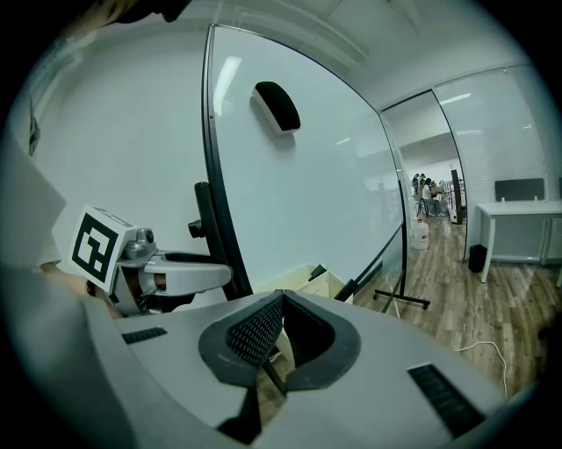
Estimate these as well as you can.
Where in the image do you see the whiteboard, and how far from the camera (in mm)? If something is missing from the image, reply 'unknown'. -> (307, 193), 417mm
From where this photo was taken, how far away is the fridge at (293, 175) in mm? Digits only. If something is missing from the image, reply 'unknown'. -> unknown
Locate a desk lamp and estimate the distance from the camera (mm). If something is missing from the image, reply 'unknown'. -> unknown
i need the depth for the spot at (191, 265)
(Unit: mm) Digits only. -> 133
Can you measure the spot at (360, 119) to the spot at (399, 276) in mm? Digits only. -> 1850
